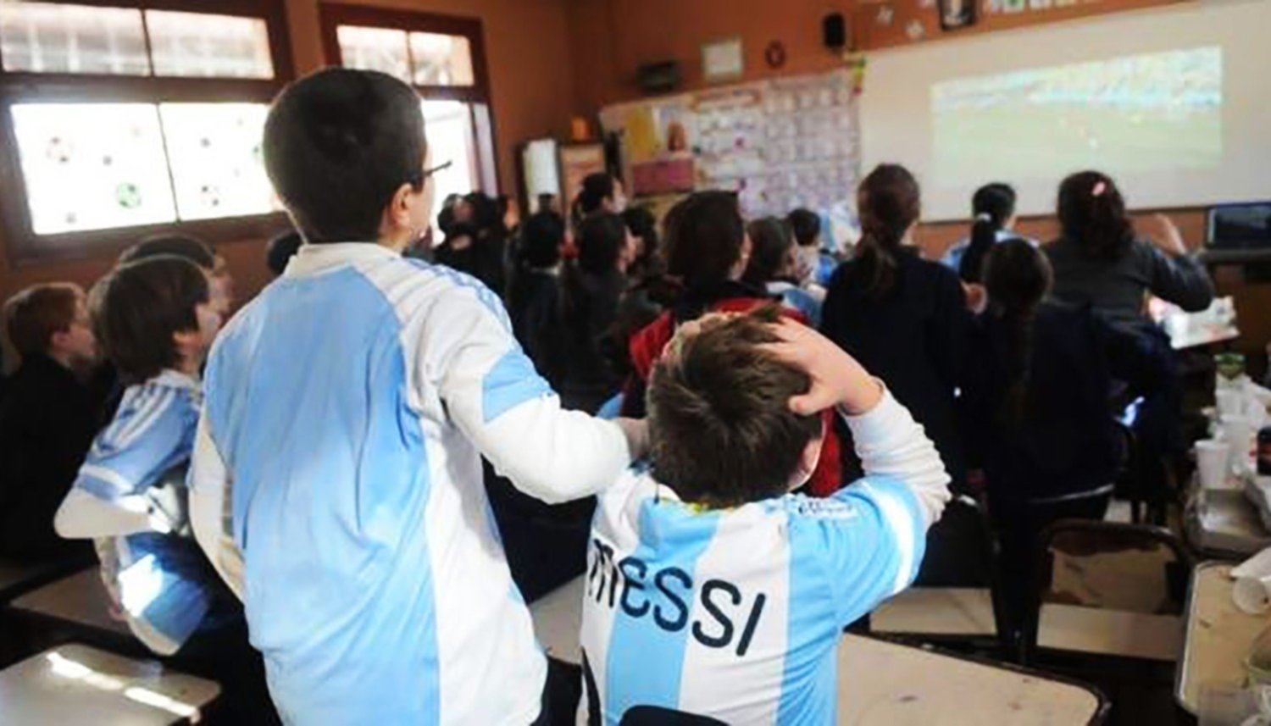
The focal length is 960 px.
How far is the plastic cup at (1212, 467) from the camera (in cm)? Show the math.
Endpoints: (1212, 439), (1212, 489)
True size ≈ 10.1 cm
Size in pixels = 489 − 439 = 50 px
Depth = focal length × true size / size in pixels = 960 × 10.1 / 50 = 193.9 cm
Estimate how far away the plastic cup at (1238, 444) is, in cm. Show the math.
Endpoints: (1230, 416), (1239, 473)
True size ≈ 11.9 cm
Size in pixels = √((1239 − 1230)² + (473 − 416)²) = 58 px
Depth = focal length × true size / size in pixels = 960 × 11.9 / 58 = 197.0 cm
